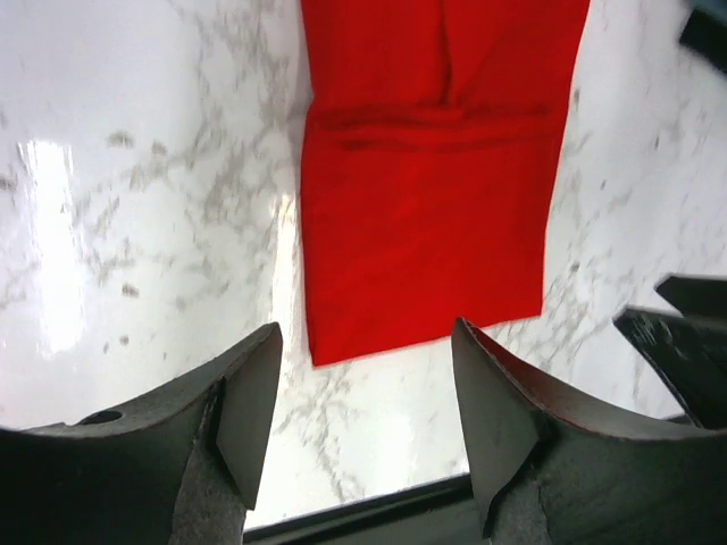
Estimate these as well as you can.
What's the range from the camera to the spot at (36,237)?
A. 15.7 inches B. 6.1 inches C. 3.8 inches D. 9.8 inches

D

Which of the spot at (335,78) and the spot at (124,45) is at the front, depth-wise?
A. the spot at (124,45) B. the spot at (335,78)

A

Please report the distance between the lens and the spot at (643,206).
A. 18.4 inches B. 32.0 inches

A

Guess how far the spot at (299,242) is from the lens.
A. 4.3 inches B. 7.3 inches C. 12.5 inches D. 2.5 inches

C

Would you say the spot at (347,19) is behind the spot at (704,137), depth-wise, from the camera's view?
A. Yes B. No

B

Find the distance between the spot at (36,237) and the spot at (643,206).
A. 10.6 inches B. 20.8 inches

B

If you stretched a string from the spot at (124,45) straight to the spot at (299,242), how long would it be?
A. 6.0 inches B. 2.8 inches

A

